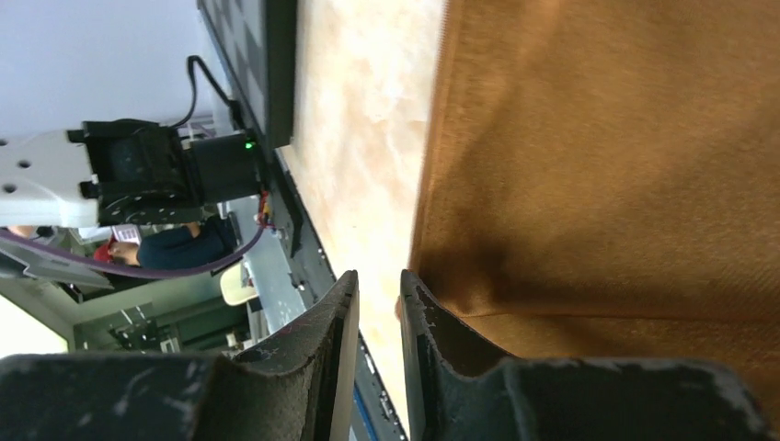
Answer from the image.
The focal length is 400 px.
* **the cloth at pixel (597,241) camera range:** 9.5 centimeters.
* **the cloth at pixel (597,241) sideways distance from gripper:** 5.3 centimeters to the right.
